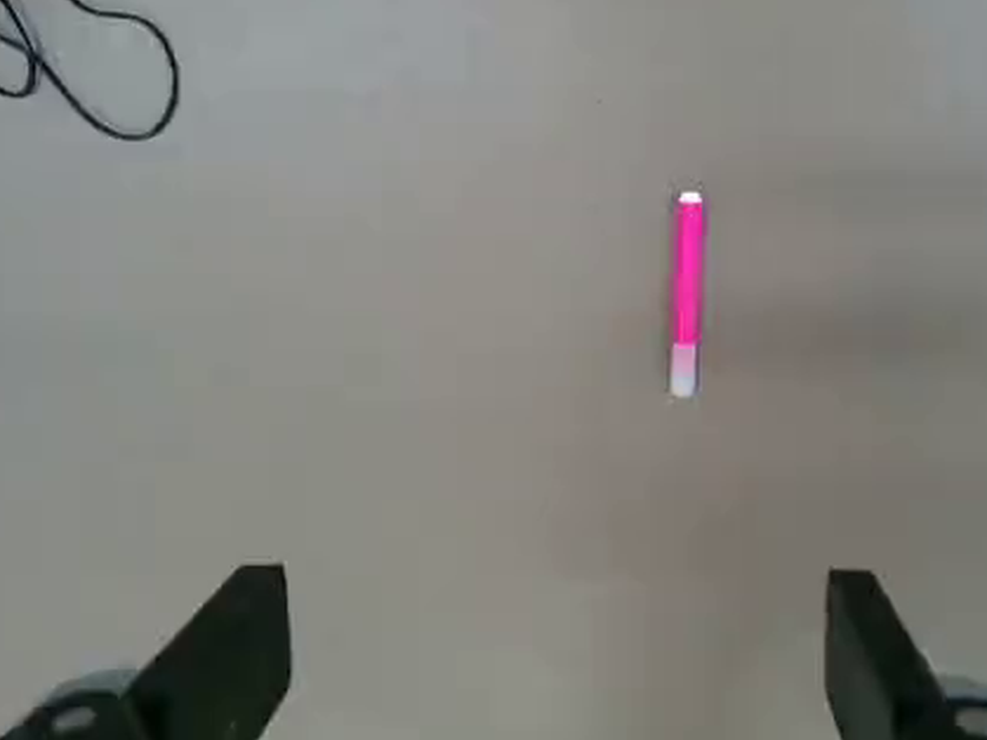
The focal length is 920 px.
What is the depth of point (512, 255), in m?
0.589
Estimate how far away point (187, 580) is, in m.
0.636
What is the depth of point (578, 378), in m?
0.606
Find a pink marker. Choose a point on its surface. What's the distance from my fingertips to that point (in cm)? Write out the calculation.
Where the fingertips would meet: pixel (563, 583), depth ≈ 15.6 cm
Pink marker: pixel (689, 208), depth ≈ 57.3 cm
Forward = object depth - fingertip depth = 57.3 - 15.6 = 41.7 cm
Right of the fingertips ≈ 5.6 cm
Down from the fingertips ≈ -9.9 cm
Total distance = √(forward² + right² + down²) = √(41.7² + 5.6² + (-9.9)²) = 43.2 cm
